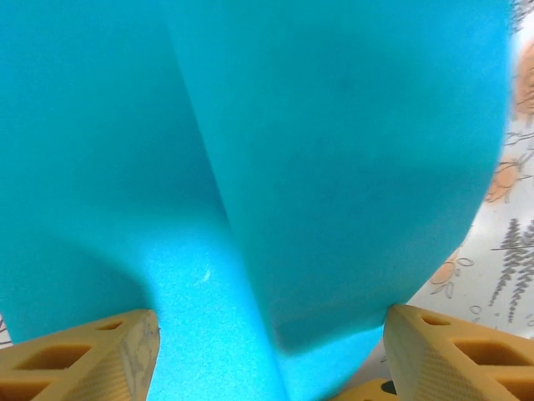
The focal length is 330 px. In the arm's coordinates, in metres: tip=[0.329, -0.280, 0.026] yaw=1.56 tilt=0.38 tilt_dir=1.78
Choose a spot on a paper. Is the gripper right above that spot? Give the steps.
Paper: at (334, 167)
Where the gripper would land: (252, 291)
Offset right in the image ~ 0.028 m
Offset up in the image ~ 0.039 m
Image right, in the arm's axes = (cos(yaw), sin(yaw)) = (cos(1.56), sin(1.56)) = (0.011, 1.000)
Image up, in the arm's axes = (-sin(yaw), cos(yaw)) = (-1.000, 0.011)
Move = offset right * image right + offset up * image up = 0.028 * (0.011, 1.000) + 0.039 * (-1.000, 0.011) = (-0.039, 0.028) m
New position = tip + move = (0.329, -0.280) + (-0.039, 0.028) = (0.290, -0.252) m
Distance to move = sqrt((-0.039)**2 + 0.028**2) = 0.048 m
Lined up (within 0.02 m)? 0.048 >= 0.02, so no
